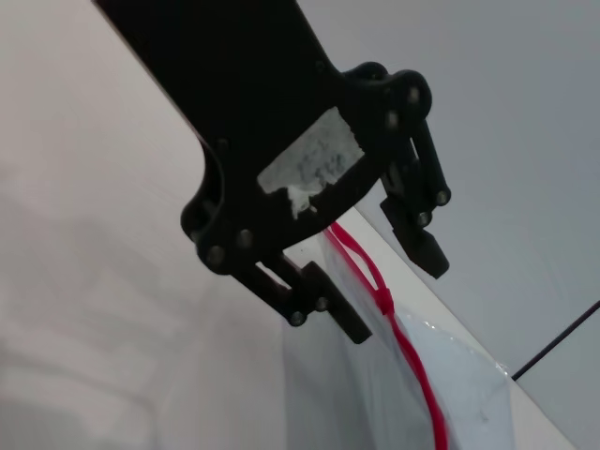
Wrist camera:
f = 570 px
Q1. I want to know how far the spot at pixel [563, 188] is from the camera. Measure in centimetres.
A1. About 41.1 centimetres.

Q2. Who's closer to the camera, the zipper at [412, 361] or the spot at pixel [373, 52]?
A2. The zipper at [412, 361] is in front.

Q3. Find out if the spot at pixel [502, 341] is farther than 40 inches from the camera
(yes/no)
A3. no

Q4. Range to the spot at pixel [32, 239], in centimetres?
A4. About 34.1 centimetres.

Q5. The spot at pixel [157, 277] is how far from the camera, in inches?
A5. Approximately 14.4 inches.

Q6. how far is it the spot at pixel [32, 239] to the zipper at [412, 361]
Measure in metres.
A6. approx 0.272 metres

